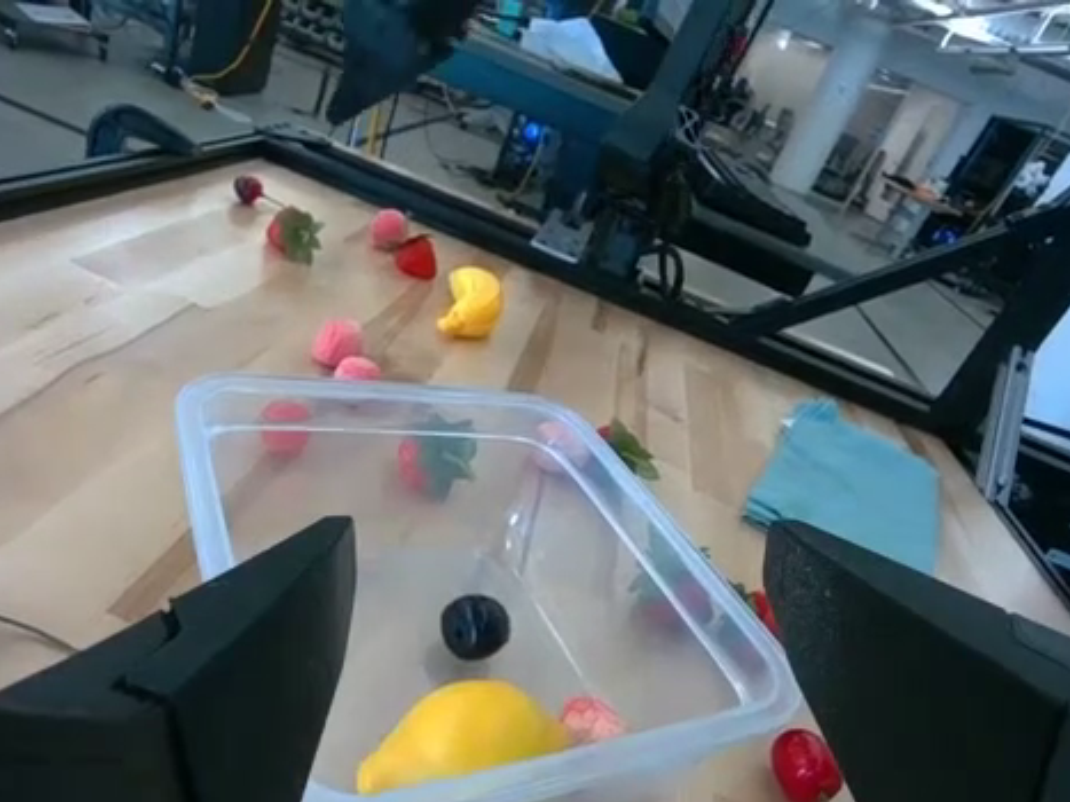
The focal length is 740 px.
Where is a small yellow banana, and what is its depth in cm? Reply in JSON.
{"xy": [473, 317], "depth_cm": 54.0}
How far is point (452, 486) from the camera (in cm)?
33.3
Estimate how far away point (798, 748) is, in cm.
28.4
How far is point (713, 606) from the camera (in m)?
0.250
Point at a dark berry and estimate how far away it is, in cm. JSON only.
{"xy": [473, 619], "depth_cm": 28.8}
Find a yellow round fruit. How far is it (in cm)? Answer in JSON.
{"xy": [477, 725], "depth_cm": 20.7}
